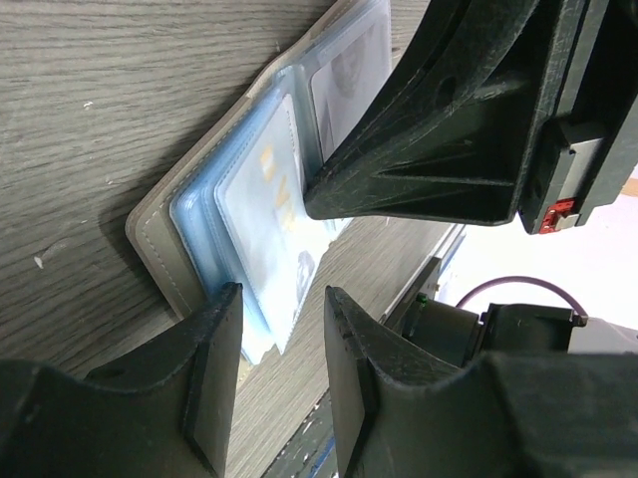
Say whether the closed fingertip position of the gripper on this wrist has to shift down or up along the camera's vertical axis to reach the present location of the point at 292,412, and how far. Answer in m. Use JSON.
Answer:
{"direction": "down", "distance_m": 0.083}

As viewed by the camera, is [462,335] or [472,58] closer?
[472,58]

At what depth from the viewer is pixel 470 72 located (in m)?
0.115

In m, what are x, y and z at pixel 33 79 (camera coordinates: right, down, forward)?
(-0.057, -0.032, 0.081)

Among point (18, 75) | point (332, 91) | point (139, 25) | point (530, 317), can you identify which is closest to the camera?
point (18, 75)

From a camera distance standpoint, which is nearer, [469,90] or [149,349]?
[149,349]

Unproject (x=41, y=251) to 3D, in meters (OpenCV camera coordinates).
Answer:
(-0.062, 0.003, 0.091)

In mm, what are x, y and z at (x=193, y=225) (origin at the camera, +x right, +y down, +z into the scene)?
(-34, -4, 114)

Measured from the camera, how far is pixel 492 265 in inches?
27.97

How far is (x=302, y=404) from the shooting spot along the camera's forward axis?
26.0 centimetres

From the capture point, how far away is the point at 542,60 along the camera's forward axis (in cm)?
10.9

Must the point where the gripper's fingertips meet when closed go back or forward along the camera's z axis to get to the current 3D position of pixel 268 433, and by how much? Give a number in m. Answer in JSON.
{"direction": "forward", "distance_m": 0.078}

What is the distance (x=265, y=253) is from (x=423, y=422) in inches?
4.11

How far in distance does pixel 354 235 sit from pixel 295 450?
5.54 inches

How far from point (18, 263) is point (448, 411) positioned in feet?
0.293

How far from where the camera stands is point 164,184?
4.36 inches

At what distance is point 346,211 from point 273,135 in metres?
0.051

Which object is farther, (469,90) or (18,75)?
(469,90)

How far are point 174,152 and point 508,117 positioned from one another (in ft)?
0.330

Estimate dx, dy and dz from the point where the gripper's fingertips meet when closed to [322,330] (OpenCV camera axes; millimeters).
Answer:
(15, 35, 108)

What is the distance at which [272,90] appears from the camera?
0.140 m

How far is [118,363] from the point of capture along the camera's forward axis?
77 millimetres

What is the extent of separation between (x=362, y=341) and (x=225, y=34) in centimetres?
9.6

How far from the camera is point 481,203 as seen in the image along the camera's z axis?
6.67 inches

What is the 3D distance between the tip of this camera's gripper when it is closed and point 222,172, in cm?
5.0

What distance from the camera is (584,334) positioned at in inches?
13.72

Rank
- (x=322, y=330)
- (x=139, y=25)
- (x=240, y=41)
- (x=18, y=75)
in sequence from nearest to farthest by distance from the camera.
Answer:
(x=18, y=75) < (x=139, y=25) < (x=240, y=41) < (x=322, y=330)
